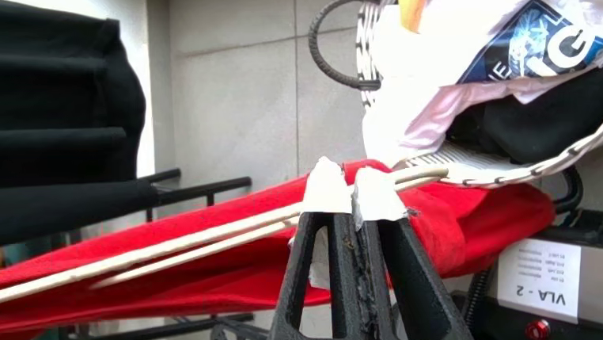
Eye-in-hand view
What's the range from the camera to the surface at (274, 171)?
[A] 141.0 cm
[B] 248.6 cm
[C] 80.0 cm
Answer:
A
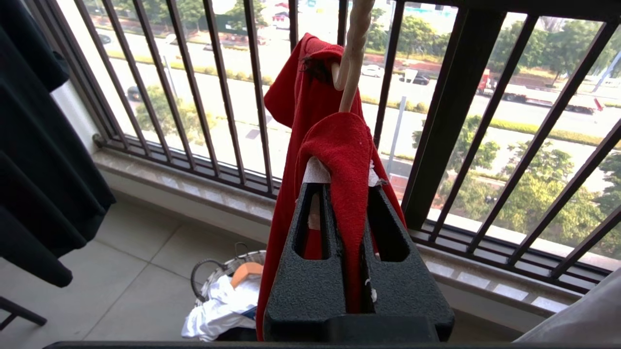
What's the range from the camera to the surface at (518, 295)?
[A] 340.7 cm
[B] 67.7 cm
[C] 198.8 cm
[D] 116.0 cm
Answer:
D
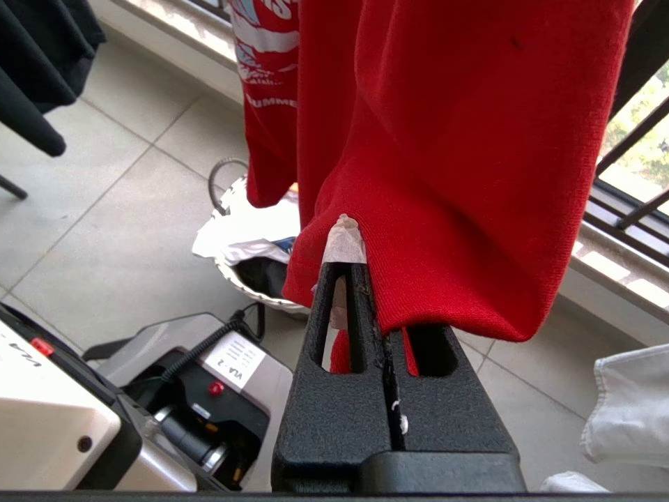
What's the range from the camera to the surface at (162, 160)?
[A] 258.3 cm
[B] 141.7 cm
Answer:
B
